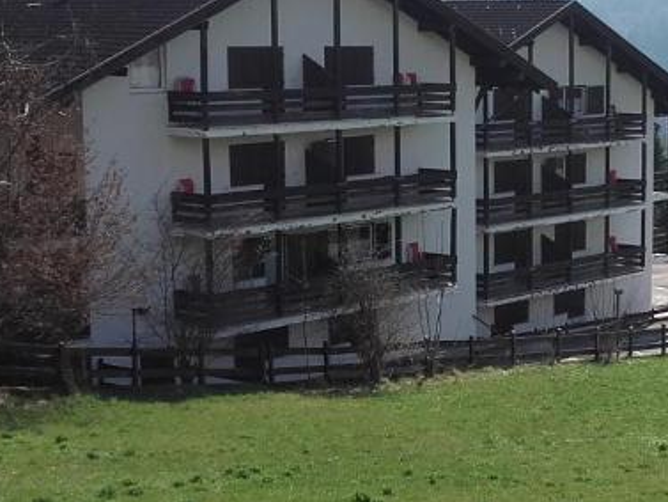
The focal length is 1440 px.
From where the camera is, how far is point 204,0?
33.6 metres

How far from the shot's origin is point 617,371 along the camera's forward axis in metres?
35.9

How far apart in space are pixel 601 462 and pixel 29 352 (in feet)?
38.4

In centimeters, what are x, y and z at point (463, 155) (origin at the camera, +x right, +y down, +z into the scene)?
(358, -265, 3980)

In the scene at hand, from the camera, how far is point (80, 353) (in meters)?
30.4

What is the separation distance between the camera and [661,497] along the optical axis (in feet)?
71.8

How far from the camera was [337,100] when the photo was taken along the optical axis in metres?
35.4

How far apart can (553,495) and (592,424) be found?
7357mm

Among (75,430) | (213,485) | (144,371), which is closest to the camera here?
(213,485)

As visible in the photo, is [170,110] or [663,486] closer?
[663,486]

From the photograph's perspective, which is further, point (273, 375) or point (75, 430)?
point (273, 375)

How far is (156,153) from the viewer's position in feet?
110

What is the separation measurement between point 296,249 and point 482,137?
7810 millimetres

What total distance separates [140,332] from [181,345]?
5.24 feet

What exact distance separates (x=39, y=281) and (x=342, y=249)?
9.63 metres

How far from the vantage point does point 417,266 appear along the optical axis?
37.5 m

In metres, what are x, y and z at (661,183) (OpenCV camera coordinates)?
(15.55, -3.20, 67.29)

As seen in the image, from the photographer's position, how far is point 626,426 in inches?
1138

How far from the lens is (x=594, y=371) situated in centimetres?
3586

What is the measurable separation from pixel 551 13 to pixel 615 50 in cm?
323

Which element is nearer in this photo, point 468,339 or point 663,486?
point 663,486

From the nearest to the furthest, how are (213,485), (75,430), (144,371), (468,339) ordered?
(213,485), (75,430), (144,371), (468,339)

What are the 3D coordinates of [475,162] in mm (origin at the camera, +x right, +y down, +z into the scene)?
(4013, -2515, 40725)
